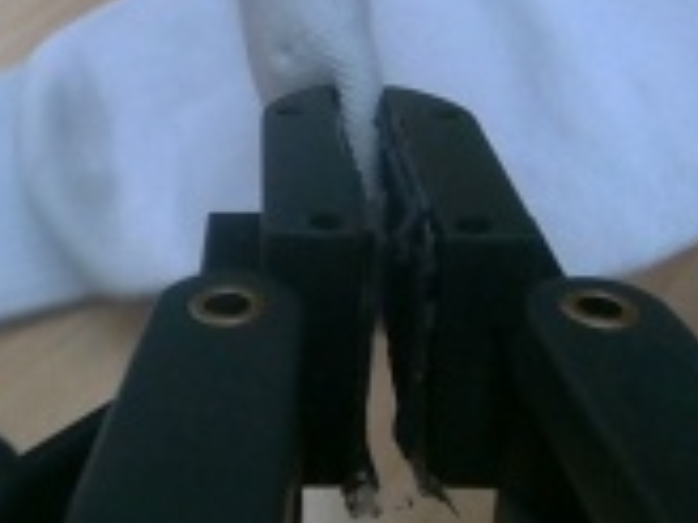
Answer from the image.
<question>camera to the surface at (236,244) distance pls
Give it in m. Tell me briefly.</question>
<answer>The surface at (236,244) is at a depth of 0.094 meters.</answer>
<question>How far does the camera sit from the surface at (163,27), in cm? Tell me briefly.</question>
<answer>From where the picture was taken, the surface at (163,27) is about 22.5 centimeters away.</answer>
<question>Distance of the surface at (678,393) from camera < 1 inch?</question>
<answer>Nope.</answer>
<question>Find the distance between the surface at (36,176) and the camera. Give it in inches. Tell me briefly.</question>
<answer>Seen from the camera, the surface at (36,176) lies at a depth of 8.1 inches.</answer>
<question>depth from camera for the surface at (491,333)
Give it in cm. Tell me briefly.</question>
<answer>The surface at (491,333) sits 8.6 centimeters from the camera.</answer>
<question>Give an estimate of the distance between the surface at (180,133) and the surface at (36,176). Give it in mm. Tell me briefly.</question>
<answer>The estimated distance from the surface at (36,176) to the surface at (180,133) is 34 millimeters.</answer>
